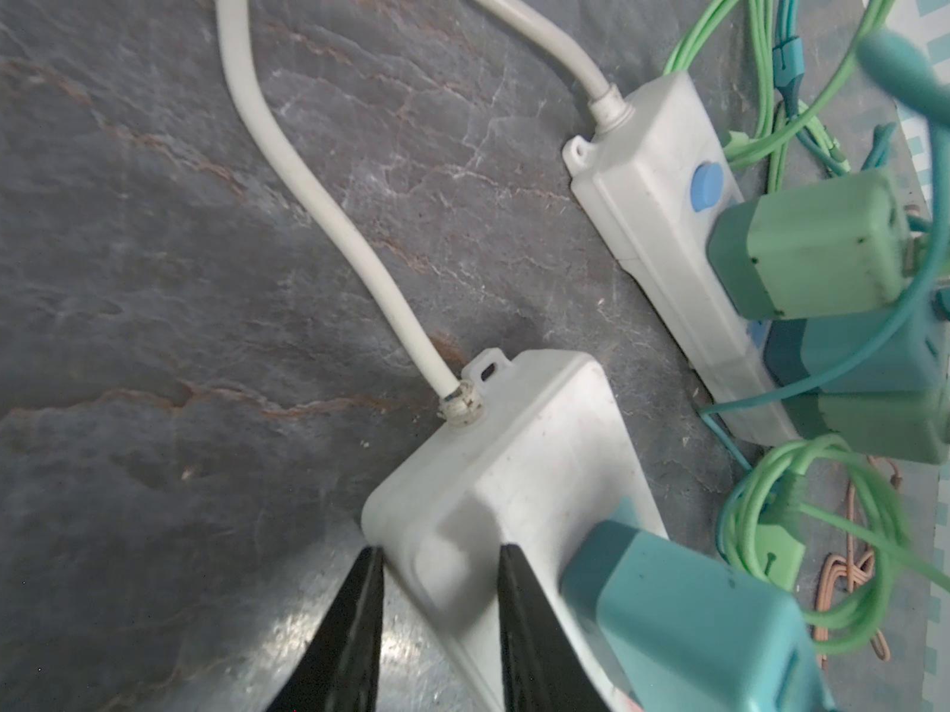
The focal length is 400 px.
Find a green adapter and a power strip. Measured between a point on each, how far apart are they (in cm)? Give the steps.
Green adapter: pixel (807, 250), depth ≈ 12.9 cm
Power strip: pixel (652, 181), depth ≈ 13.6 cm
Difference across the image ≈ 5.2 cm
Depth difference = 13.6 - 12.9 = 0.7 cm
Straight-line distance = √(difference across the image² + depth difference²) = √(5.2² + 0.7²) = 5.2 cm
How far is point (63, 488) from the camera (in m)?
0.079
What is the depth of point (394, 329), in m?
0.113
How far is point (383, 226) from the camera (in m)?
0.115
